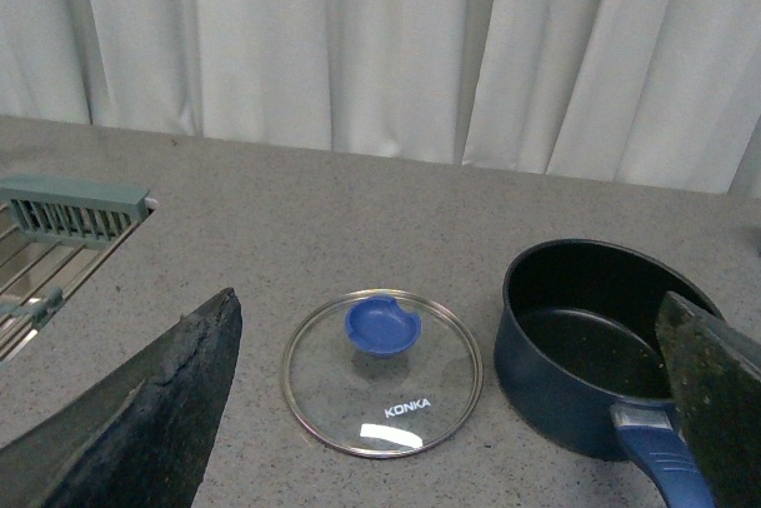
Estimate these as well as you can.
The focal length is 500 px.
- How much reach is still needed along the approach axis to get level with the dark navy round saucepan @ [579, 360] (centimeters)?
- 23.6 centimeters
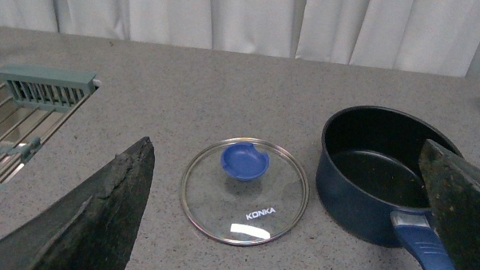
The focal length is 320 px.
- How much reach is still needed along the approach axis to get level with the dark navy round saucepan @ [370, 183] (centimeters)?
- 23.6 centimeters
